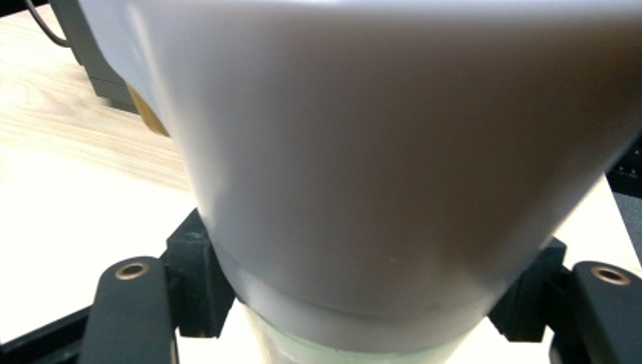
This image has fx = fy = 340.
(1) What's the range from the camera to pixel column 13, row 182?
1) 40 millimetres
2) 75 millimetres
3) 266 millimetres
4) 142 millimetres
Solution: 3)
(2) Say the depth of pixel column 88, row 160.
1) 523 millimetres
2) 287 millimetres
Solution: 2)
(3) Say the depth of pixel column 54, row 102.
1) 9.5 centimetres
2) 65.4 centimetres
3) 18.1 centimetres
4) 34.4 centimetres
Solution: 4)
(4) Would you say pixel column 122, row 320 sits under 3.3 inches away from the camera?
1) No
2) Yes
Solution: 2)
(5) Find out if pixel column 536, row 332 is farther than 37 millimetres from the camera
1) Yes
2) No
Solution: 1)
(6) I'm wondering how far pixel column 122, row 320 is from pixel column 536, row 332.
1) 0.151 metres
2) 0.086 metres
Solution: 2)
